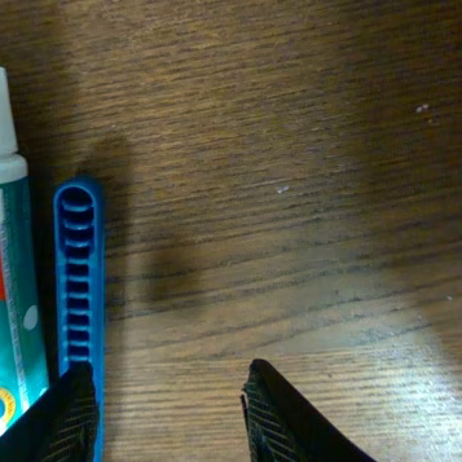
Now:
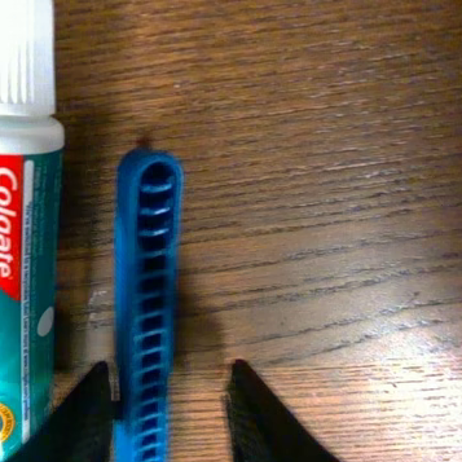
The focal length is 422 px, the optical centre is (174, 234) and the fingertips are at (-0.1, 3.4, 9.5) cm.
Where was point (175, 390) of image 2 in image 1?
[134, 382]
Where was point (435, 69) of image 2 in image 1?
[323, 101]
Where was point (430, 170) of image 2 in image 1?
[333, 184]
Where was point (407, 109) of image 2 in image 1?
[304, 134]
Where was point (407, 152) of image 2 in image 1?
[310, 169]
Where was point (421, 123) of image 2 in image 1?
[318, 145]
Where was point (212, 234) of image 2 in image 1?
[153, 245]
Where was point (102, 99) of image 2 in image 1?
[57, 138]
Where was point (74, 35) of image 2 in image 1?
[31, 91]
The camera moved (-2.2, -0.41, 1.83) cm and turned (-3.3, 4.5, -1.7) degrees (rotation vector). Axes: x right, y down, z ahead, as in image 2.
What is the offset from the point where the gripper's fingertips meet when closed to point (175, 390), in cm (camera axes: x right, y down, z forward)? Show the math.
In image 1: (134, 382)
Lens distortion: small
With the camera's turn undone = (134, 382) rotated by (3.3, -4.5, 1.7) degrees = (97, 355)
Parallax in x = 97 - 175 = -78 px
Pixels from centre = 97 - 174 = -77 px
Depth = (focal length × move right - pixels from centre × move ahead) / parallax = (422 × (-2.2) - (-77) × 1.83) / (-78) = (-928.4 - (-140.91)) / (-78) = -787.49 / (-78) = 10.1 cm
Right of the camera = (x - centre x) × depth / focal length = (175 - 174) × 10.1 / 422 = 0.0 cm
Down from the camera = (y - centre y) × depth / focal length = (390 - 234) × 10.1 / 422 = 3.7 cm
From the fingertips = (right, down, depth) - fingertips = (0.0, 3.7, 10.1) - (-0.1, 3.4, 9.5) = (0.1, 0.3, 0.6) cm
Between the fingers? yes
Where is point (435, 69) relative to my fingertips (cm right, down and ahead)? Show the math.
In image 1: (323, 101)
Lens distortion: small
With the camera's turn undone = (323, 101) rotated by (3.3, -4.5, 1.7) degrees = (293, 81)
Parallax in x = 293 - 435 = -142 px
Pixels from centre = 293 - 174 = 119 px
Depth = (focal length × move right - pixels from centre × move ahead) / parallax = (422 × (-2.2) - 119 × 1.83) / (-142) = (-928.4 - 217.77) / (-142) = -1146.17 / (-142) = 8.1 cm
Right of the camera = (x - centre x) × depth / focal length = (435 - 174) × 8.1 / 422 = 5.0 cm
Down from the camera = (y - centre y) × depth / focal length = (69 - 234) × 8.1 / 422 = -3.2 cm
From the fingertips = (right, down, depth) - fingertips = (5.0, -3.2, 8.1) - (-0.1, 3.4, 9.5) = (5.1, -6.6, -1.4) cm
Between the fingers? no
